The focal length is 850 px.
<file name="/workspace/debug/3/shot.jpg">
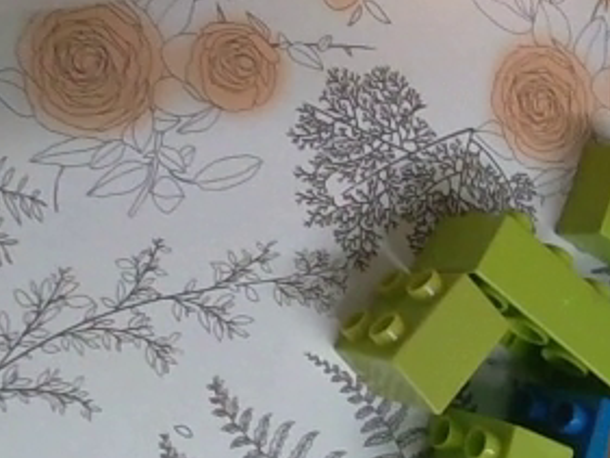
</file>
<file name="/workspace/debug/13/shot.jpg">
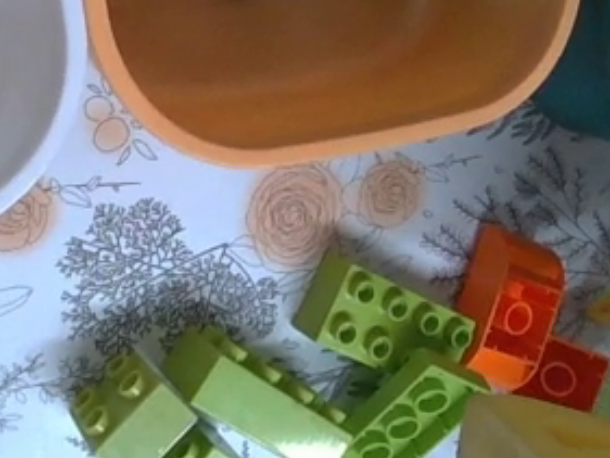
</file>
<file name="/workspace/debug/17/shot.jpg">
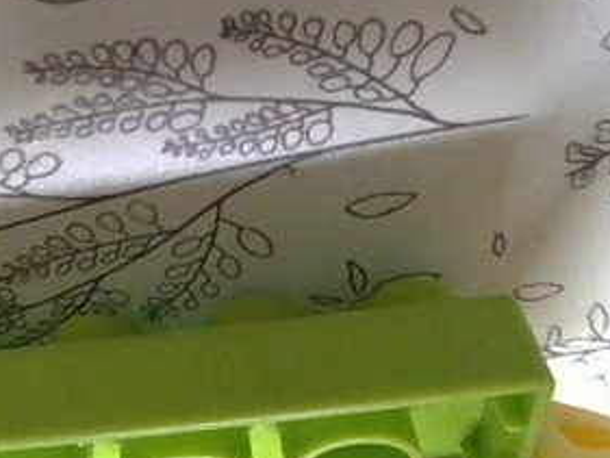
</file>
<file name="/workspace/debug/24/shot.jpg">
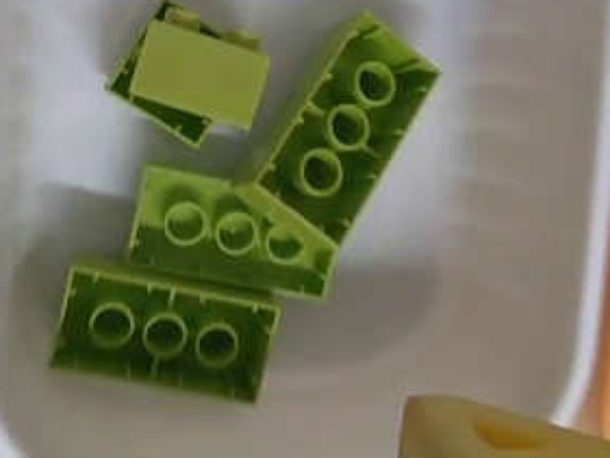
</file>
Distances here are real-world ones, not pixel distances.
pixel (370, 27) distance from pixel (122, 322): 0.114 meters
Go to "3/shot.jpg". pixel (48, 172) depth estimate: 0.215 meters
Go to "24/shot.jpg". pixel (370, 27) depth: 0.251 meters
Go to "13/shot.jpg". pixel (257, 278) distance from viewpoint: 0.319 meters
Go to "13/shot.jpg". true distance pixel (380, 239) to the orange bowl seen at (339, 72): 0.071 meters
